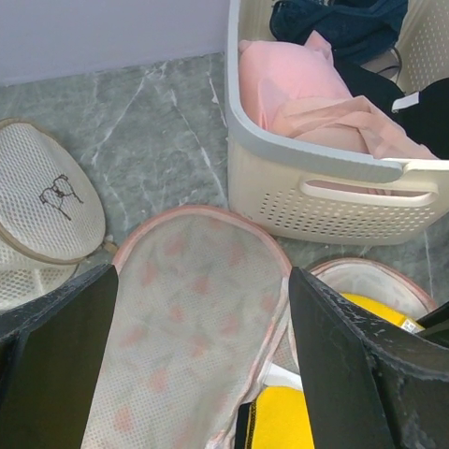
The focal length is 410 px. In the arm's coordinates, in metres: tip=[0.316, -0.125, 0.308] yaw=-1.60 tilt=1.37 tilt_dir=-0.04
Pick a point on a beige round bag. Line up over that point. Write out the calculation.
Beige round bag: at (11, 222)
Going straight down, the gripper lands at: (198, 376)
Gap right in the image: about -0.172 m
Gap up in the image: about 0.117 m
Image right, in the arm's axes = (cos(yaw), sin(yaw)) = (cos(-1.60), sin(-1.60)) = (-0.029, -1.000)
Image up, in the arm's axes = (-sin(yaw), cos(yaw)) = (1.000, -0.029)
Move = gap right * image right + gap up * image up = -0.172 * (-0.029, -1.000) + 0.117 * (1.000, -0.029) = (0.122, 0.169) m
Target = tip + move = (0.316, -0.125) + (0.122, 0.169) = (0.438, 0.044) m
Distance to move = sqrt(0.122^2 + 0.169^2) = 0.208 m
Already lined up (within 0.02 m)? 0.208 >= 0.02, so no
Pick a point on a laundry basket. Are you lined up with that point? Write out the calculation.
Laundry basket: at (293, 178)
Going straight down, the gripper lands at: (198, 376)
Gap right in the image: about 0.078 m
Gap up in the image: about 0.149 m
Image right, in the arm's axes = (cos(yaw), sin(yaw)) = (cos(-1.60), sin(-1.60)) = (-0.029, -1.000)
Image up, in the arm's axes = (-sin(yaw), cos(yaw)) = (1.000, -0.029)
Move = gap right * image right + gap up * image up = 0.078 * (-0.029, -1.000) + 0.149 * (1.000, -0.029) = (0.147, -0.082) m
Target = tip + move = (0.316, -0.125) + (0.147, -0.082) = (0.463, -0.207) m
Distance to move = sqrt(0.147^2 + (-0.082)^2) = 0.168 m
Lined up (within 0.02 m)? 0.168 >= 0.02, so no
